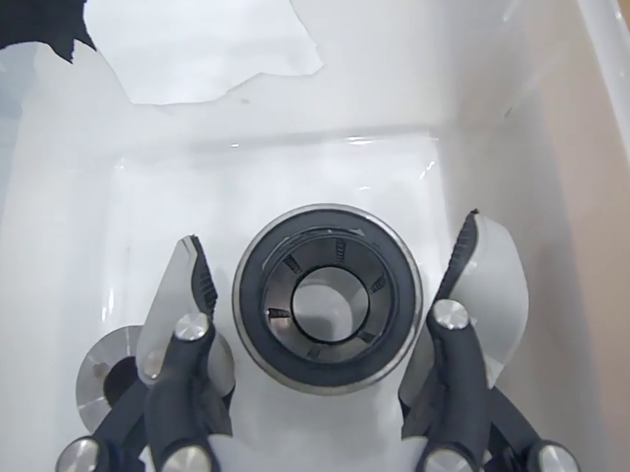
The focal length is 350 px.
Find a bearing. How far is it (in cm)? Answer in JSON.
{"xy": [258, 308], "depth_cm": 9.3}
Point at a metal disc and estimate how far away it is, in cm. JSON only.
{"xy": [98, 375], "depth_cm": 10.7}
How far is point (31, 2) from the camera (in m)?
0.096
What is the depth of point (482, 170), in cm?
14.7
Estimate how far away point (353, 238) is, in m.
0.098
